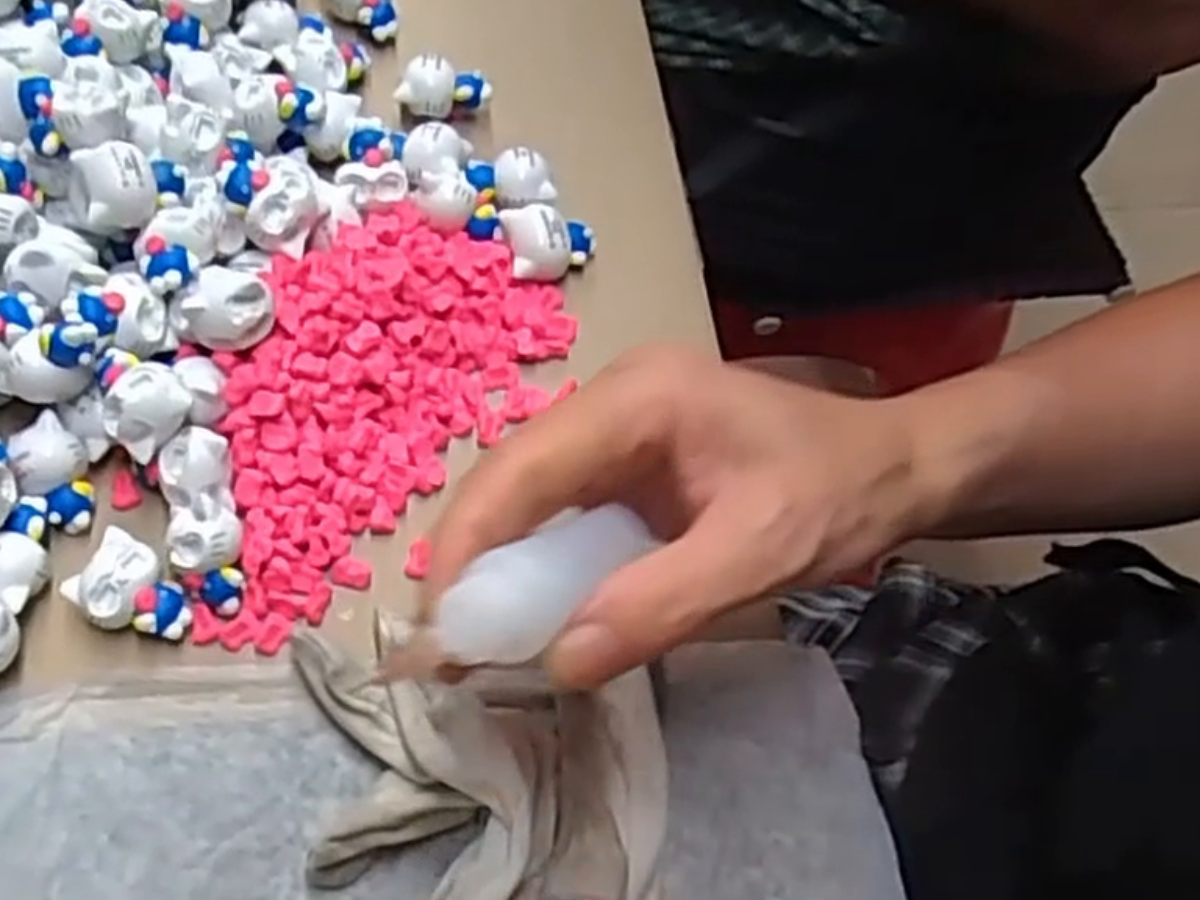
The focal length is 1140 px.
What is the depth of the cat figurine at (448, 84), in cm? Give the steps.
Edges: (395, 88), (491, 87)
True size ≈ 3.5 cm
Size in pixels = sqrt((491 - 395)^2 + (88 - 87)^2) = 96 px
Depth = focal length * true size / size in pixels = 1140 * 3.5 / 96 = 41.6 cm
